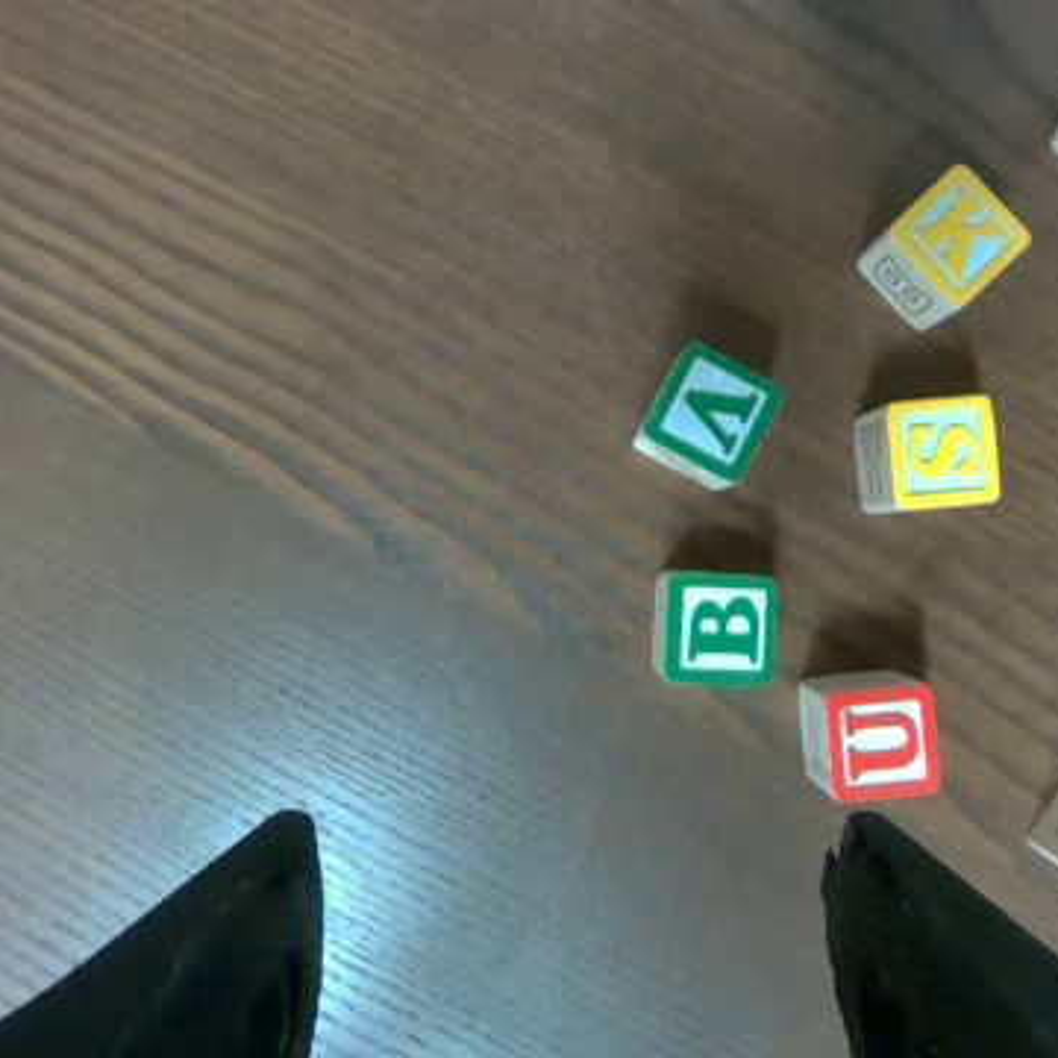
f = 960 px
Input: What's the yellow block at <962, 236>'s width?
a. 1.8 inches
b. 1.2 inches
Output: b. 1.2 inches
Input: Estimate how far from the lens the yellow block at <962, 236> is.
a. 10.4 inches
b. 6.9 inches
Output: a. 10.4 inches
